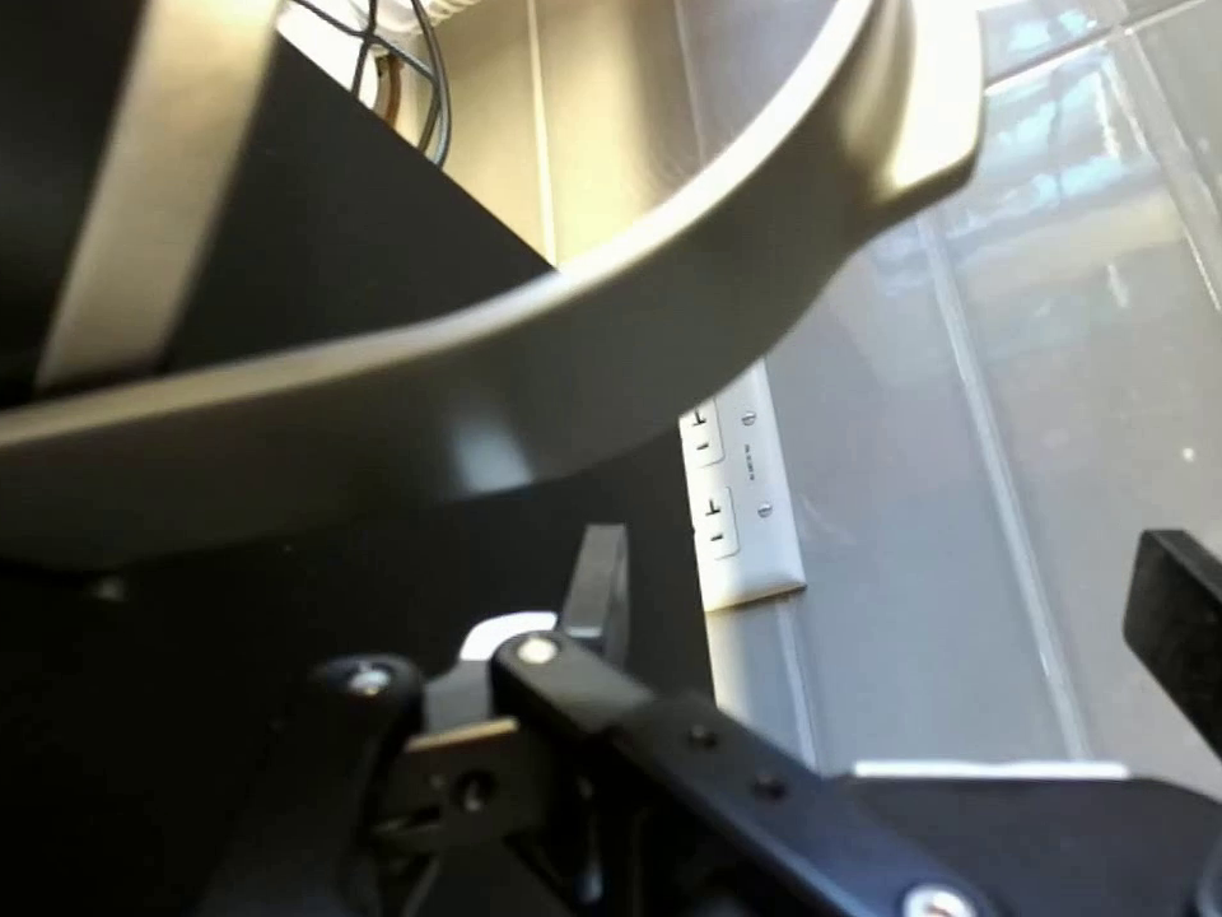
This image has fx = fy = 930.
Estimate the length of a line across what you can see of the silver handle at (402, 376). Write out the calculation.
Actual size ≈ 13.0 cm
Endpoints: (7, 557), (984, 112)
Size in the image = √((984 − 7)² + (557 − 112)²) = 1074 px
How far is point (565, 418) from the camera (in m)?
0.100
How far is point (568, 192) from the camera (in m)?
0.555
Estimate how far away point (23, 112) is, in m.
0.071
